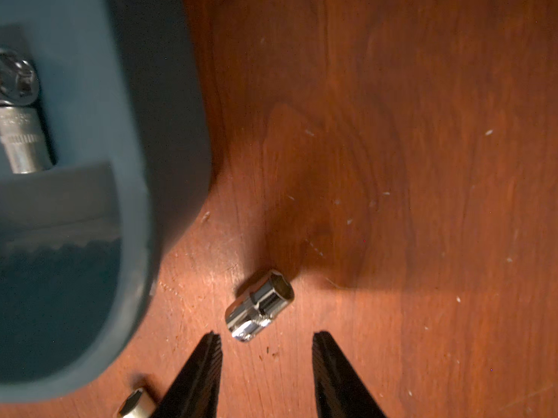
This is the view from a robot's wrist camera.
point (505, 88) z-depth: 87 mm
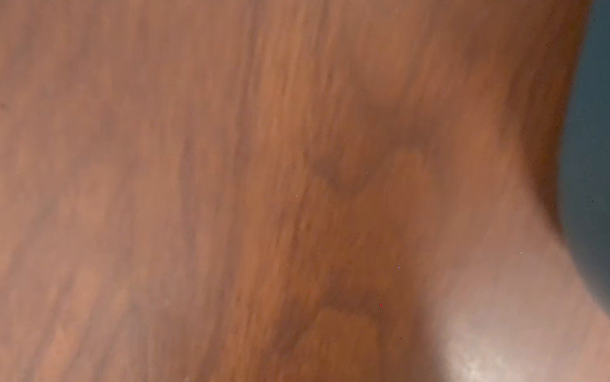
point (473, 5) z-depth: 69 mm
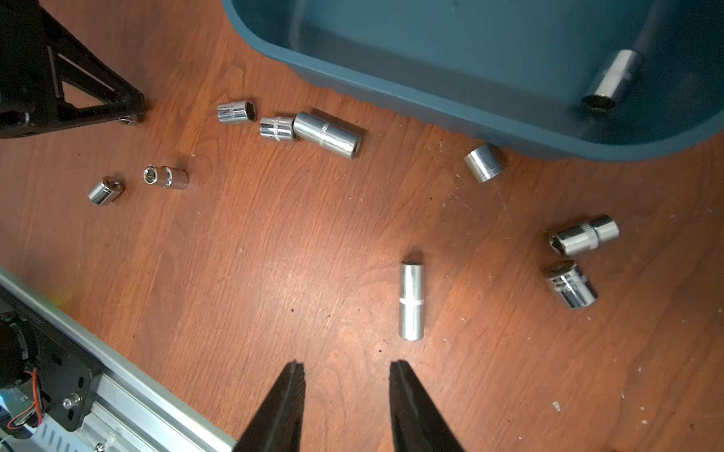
point (417, 296) z-depth: 179 mm
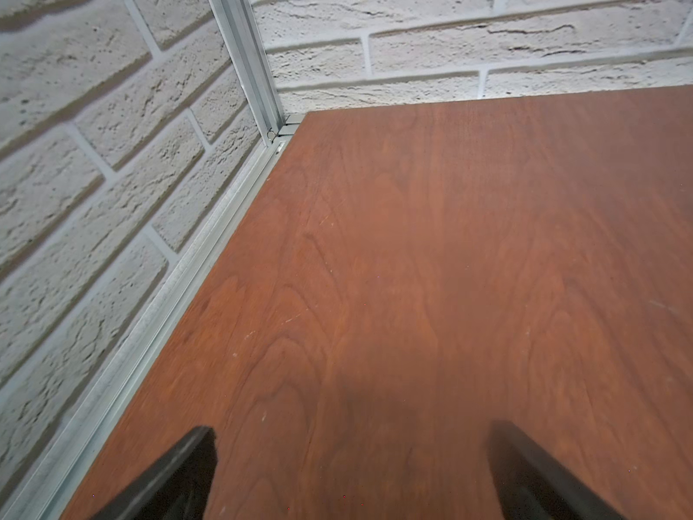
point (22, 281) z-depth: 203 mm
